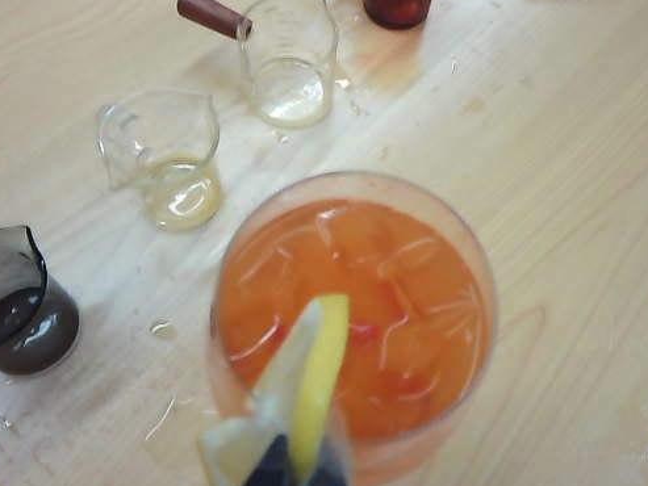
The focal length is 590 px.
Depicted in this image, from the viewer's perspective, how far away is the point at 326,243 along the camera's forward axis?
0.15 meters

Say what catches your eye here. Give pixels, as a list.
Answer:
- goblet (479, 287)
- lemon slice (313, 365)

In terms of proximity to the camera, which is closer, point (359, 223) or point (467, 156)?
point (359, 223)

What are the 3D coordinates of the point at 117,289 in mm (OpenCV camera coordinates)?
(-114, 26, 340)

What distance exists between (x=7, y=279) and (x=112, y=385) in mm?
78

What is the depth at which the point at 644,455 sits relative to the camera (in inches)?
12.43

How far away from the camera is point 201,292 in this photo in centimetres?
34.1

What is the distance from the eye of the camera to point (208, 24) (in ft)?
1.23

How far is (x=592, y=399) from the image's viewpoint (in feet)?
1.07

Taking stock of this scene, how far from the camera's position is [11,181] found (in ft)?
1.20

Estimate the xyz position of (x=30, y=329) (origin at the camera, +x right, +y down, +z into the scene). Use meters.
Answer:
(-0.133, 0.039, 0.282)

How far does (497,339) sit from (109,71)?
300 mm

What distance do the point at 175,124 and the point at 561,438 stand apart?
0.29m

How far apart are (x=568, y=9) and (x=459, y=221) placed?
214 millimetres

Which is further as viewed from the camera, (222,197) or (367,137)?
(367,137)

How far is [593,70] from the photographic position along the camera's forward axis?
0.42 meters

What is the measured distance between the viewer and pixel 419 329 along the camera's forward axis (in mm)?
155

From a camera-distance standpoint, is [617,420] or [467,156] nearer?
[617,420]
